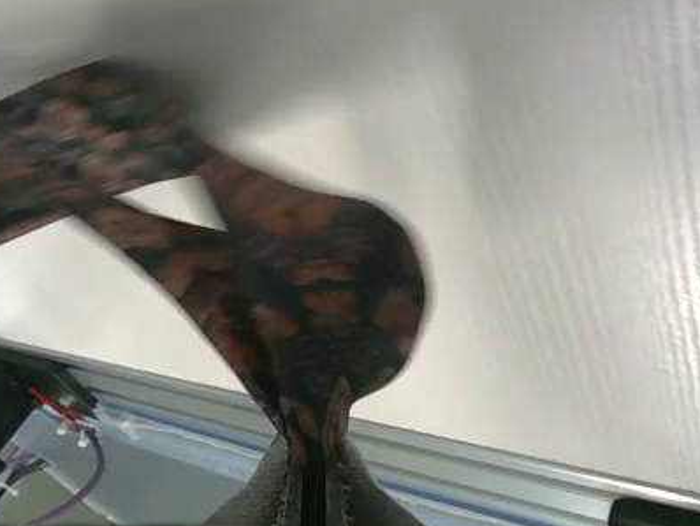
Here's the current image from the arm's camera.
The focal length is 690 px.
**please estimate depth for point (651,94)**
Somewhere near 171 millimeters.

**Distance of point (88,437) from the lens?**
It's 658 millimeters away.

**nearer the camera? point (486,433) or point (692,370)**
Point (692,370) is nearer.

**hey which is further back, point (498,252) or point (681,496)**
It would be point (681,496).

